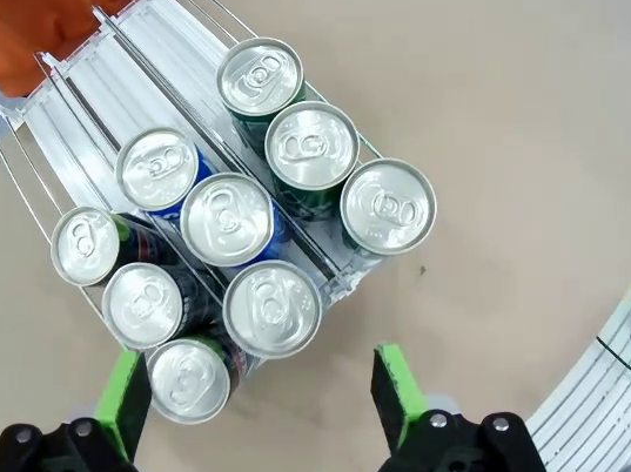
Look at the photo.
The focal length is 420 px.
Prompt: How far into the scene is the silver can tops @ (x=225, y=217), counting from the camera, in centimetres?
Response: Looks like 22.7 centimetres.

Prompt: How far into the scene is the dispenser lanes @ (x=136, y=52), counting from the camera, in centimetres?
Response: Looks like 40.2 centimetres.

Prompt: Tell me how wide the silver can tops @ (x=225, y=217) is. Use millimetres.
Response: It's about 52 millimetres across.

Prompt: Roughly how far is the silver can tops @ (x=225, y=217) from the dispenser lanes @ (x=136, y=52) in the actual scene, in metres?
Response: That's roughly 0.271 metres.

